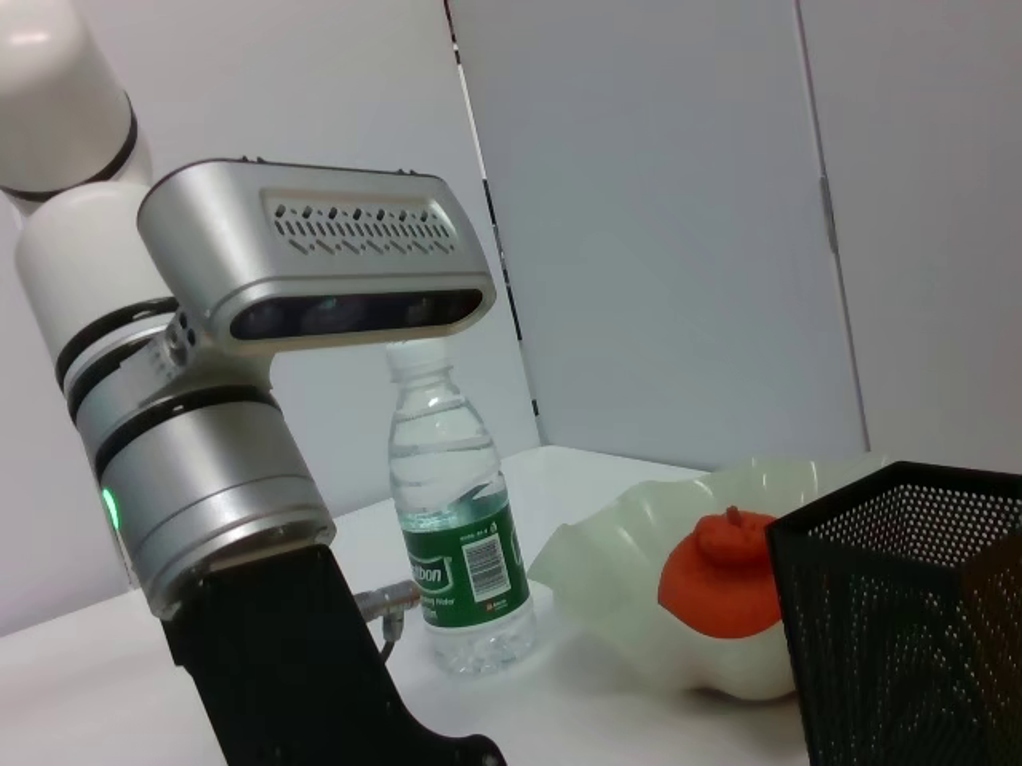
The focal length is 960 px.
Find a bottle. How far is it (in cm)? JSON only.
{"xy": [449, 487], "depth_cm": 49.7}
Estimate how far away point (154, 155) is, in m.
0.815
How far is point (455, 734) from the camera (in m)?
0.457
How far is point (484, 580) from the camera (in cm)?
50.4
